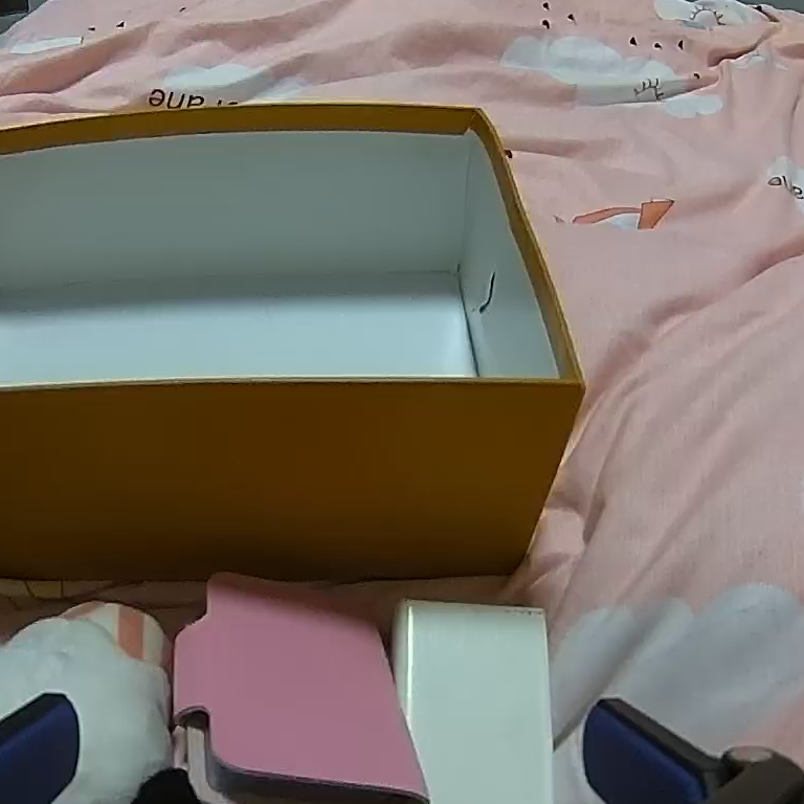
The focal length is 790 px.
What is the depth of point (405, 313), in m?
0.438
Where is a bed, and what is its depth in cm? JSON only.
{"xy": [764, 251], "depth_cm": 41.8}
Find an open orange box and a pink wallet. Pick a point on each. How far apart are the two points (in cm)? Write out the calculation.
Open orange box: pixel (188, 472), depth ≈ 27.9 cm
Pink wallet: pixel (295, 702), depth ≈ 25.4 cm
Offset in the image plane ≈ 8.7 cm
Depth offset = 27.9 - 25.4 = 2.5 cm
Distance = √(offset in the image plane² + depth offset²) = √(8.7² + 2.5²) = 9.1 cm
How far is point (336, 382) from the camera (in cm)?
24.6
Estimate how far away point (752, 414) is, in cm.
30.7
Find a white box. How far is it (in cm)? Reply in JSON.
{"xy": [472, 733], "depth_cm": 27.5}
